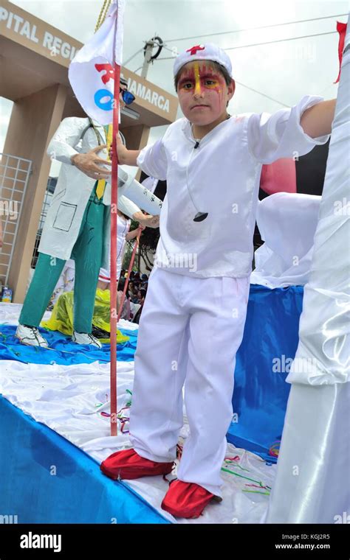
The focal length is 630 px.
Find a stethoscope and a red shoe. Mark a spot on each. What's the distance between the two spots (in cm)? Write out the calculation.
Stethoscope: pixel (198, 214), depth ≈ 177.7 cm
Red shoe: pixel (132, 466), depth ≈ 172.5 cm
Difference across the image ≈ 71.6 cm
Depth difference = 177.7 − 172.5 = 5.2 cm
Straight-line distance = √(difference across the image² + depth difference²) = √(71.6² + 5.2²) = 71.8 cm
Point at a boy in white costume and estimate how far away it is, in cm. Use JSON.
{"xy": [201, 272], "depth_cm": 176.4}
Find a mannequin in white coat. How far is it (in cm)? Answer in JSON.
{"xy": [78, 225], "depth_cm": 333.2}
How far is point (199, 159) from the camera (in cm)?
177.2
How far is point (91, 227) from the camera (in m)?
3.47
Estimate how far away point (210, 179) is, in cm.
175.4
